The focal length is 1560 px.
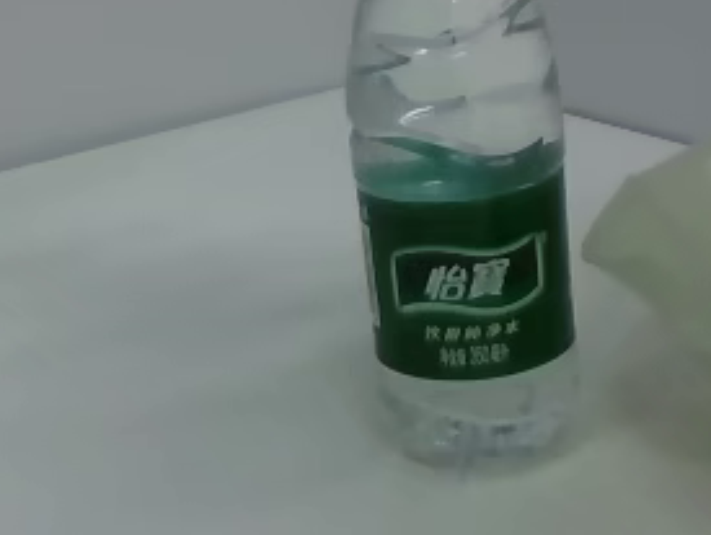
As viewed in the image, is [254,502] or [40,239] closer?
[254,502]

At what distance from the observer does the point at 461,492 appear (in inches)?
17.74

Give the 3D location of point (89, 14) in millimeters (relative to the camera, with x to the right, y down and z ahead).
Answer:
(-148, -141, 874)

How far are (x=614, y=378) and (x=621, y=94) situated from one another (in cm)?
29.6

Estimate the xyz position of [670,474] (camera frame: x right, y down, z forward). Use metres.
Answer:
(0.089, 0.059, 0.446)

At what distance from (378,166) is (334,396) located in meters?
0.123

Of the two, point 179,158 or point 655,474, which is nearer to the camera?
point 655,474

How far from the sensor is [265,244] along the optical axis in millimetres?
688

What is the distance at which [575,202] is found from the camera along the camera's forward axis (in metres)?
0.689

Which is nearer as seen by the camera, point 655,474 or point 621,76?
point 655,474

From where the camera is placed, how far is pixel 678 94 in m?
0.742

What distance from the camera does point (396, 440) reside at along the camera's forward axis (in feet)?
1.556

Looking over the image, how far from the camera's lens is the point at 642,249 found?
19.18 inches

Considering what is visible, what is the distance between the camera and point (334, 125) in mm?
868

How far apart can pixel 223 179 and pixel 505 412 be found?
38.0cm

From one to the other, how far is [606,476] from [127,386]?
0.609ft

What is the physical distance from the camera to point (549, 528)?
425 millimetres

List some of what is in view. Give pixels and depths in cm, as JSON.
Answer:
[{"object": "bottle", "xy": [469, 231], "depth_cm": 41.8}]
